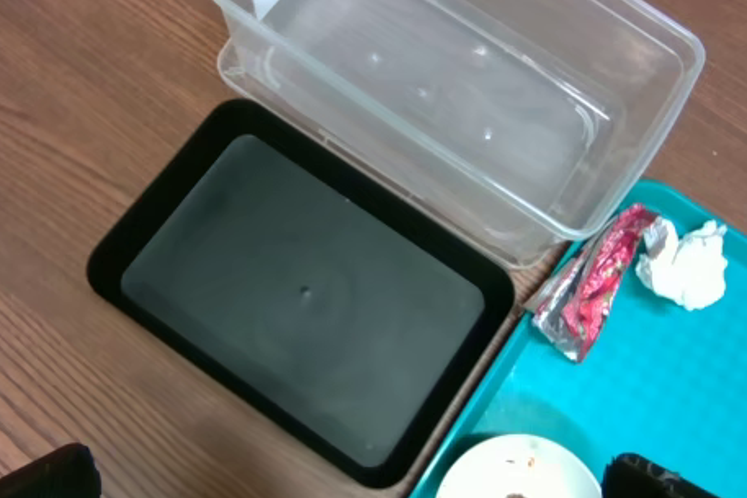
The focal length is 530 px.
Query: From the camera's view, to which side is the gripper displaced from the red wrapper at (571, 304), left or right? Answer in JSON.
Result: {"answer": "left"}
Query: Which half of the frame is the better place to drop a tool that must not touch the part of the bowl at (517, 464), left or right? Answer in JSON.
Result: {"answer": "left"}
